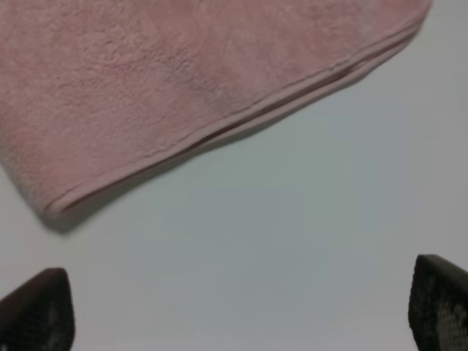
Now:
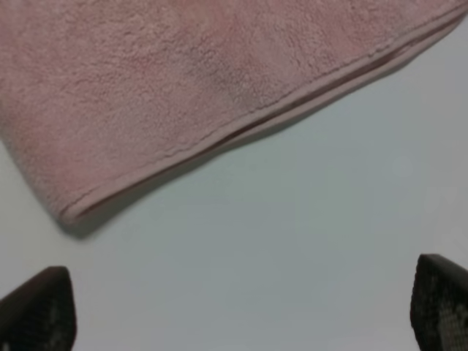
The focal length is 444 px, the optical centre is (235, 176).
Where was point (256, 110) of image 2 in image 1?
[229, 115]
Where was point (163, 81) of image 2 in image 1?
[143, 87]
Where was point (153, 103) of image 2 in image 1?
[133, 107]
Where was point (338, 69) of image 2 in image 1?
[302, 80]
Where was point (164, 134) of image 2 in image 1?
[143, 135]
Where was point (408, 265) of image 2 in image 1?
[367, 259]
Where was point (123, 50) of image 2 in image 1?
[105, 57]
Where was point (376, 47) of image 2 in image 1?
[336, 61]
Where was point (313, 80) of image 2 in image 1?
[280, 89]
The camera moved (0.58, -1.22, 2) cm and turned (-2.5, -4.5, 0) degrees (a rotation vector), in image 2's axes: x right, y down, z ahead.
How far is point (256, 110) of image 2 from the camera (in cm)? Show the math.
Match in image 1: (229, 115)
Lens distortion: small
Without the rotation = (229, 115) rotated by (2.5, 4.5, 0) degrees = (264, 95)
Shift in y = 95 - 110 = -15 px
Pixels from centre = 95 - 176 = -81 px
Depth = (focal length · move down - pixels from centre · move ahead) / shift = (444 · (-1.22) - (-81) · 2) / (-15) = (-541.68 - (-162)) / (-15) = -379.68 / (-15) = 25.3 cm
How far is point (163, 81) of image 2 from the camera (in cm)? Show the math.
Match in image 1: (143, 87)
Lens distortion: small
Without the rotation = (143, 87) rotated by (2.5, 4.5, 0) degrees = (178, 68)
Shift in x = 178 - 163 = 15 px
Pixels from centre = 178 - 235 = -57 px
Depth = (focal length · move right - pixels from centre · move ahead) / shift = (444 · 0.58 - (-57) · 2) / 15 = (257.52 - (-114)) / 15 = 371.52 / 15 = 24.8 cm
